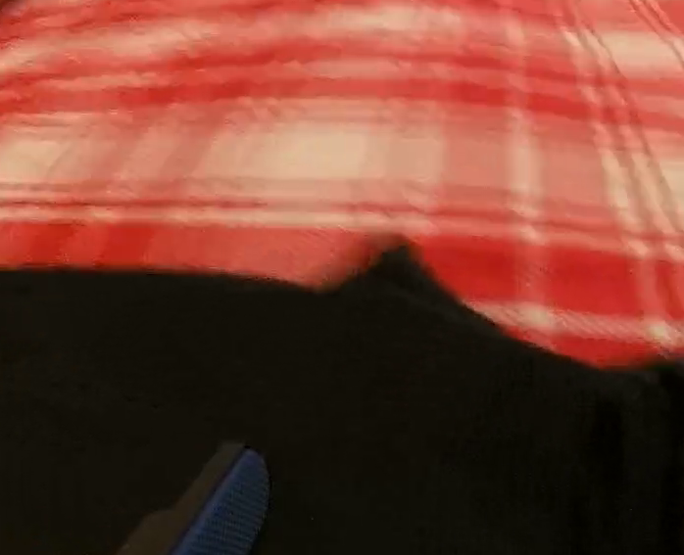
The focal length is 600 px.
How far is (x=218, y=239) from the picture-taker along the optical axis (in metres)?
0.221

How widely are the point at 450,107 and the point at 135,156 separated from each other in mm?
155

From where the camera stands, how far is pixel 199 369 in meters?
0.165

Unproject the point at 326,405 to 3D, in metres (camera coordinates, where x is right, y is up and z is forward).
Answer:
(-0.004, -0.032, 0.151)

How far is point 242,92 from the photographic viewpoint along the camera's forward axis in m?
0.312

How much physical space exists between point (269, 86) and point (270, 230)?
12.7 centimetres

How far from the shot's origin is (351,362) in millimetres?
157

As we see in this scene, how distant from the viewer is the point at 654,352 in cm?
16.5

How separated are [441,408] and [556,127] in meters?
0.176

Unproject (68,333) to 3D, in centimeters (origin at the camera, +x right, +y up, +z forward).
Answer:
(-9.0, -1.7, 18.0)

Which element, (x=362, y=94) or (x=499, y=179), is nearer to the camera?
(x=499, y=179)

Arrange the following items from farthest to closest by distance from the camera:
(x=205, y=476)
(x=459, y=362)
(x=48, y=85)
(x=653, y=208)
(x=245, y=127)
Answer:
1. (x=48, y=85)
2. (x=245, y=127)
3. (x=653, y=208)
4. (x=459, y=362)
5. (x=205, y=476)

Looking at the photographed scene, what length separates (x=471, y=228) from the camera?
0.694ft

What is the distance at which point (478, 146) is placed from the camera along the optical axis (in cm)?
25.2

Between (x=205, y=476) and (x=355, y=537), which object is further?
(x=355, y=537)

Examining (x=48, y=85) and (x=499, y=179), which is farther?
(x=48, y=85)

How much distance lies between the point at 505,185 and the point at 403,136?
56 millimetres

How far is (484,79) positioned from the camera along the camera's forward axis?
0.304 m

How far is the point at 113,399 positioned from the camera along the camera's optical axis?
0.533 feet

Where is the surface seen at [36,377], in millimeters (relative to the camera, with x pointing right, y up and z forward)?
(-97, -30, 169)

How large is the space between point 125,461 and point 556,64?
30.4 cm

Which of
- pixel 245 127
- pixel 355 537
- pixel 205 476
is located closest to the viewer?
pixel 205 476

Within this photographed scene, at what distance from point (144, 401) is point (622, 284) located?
0.514 feet
